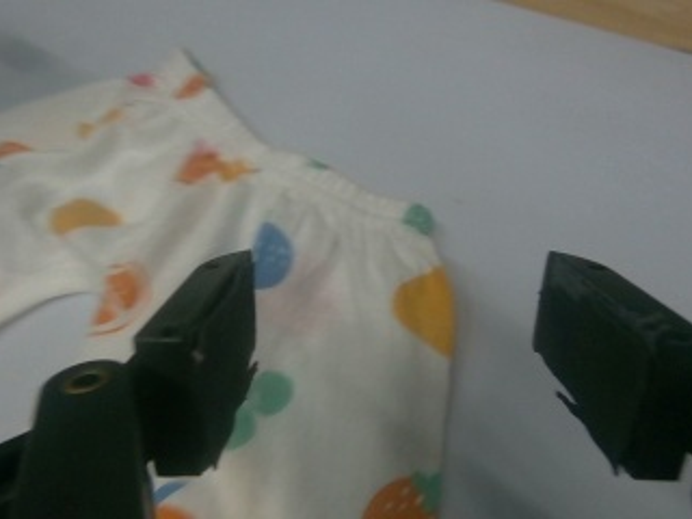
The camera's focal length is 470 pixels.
Estimate how far from the lens pixel (x=470, y=156) is. I need it in cm. Just the number.

20.9

Would you say pixel (x=338, y=483) or pixel (x=643, y=418) is farther from the camera?

pixel (x=338, y=483)

What is the depth separation between pixel (x=347, y=310) and pixel (x=615, y=37), the farther of the two, in cm? Just the number.

7.9

What's the range from the camera to pixel (x=686, y=381), in cm? Just the number.

6.6

How far away does pixel (x=654, y=89) sit from the point where this was shot, in cm? Just the number.

22.3

